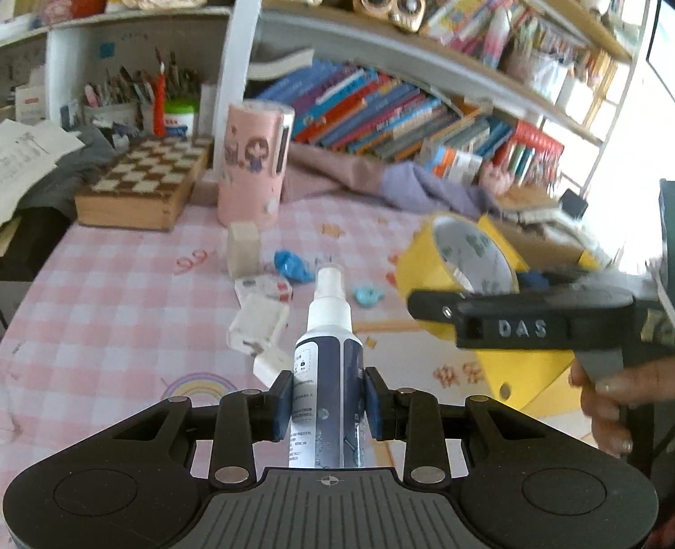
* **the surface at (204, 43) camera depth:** 623 mm
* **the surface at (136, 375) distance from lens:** 236 mm
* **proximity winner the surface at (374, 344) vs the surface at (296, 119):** the surface at (374, 344)
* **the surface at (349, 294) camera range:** 389 mm
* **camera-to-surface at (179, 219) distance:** 423 mm
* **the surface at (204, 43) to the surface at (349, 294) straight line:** 715 mm
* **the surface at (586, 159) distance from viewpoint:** 757 mm
